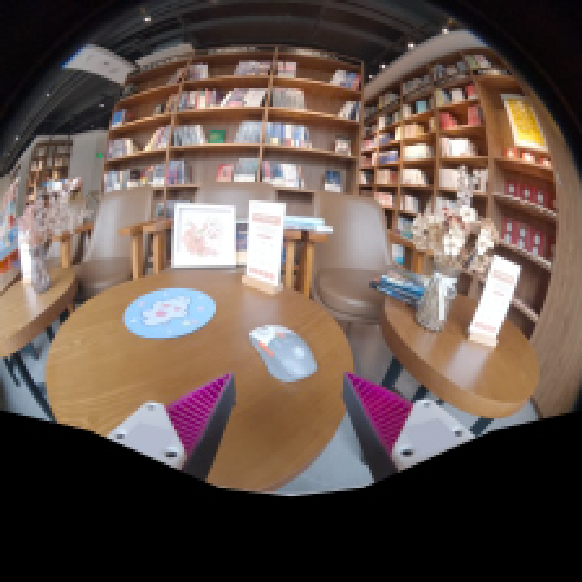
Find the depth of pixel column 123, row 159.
It's roughly 5.0 feet from the lens.
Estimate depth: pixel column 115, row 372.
Looks like 0.8 feet.
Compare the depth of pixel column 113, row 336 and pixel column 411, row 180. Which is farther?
Pixel column 411, row 180 is the more distant one.
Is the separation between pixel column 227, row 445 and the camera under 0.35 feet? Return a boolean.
False
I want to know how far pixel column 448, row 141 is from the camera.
It's 4.9 feet away.
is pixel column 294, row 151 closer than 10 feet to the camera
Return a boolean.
True
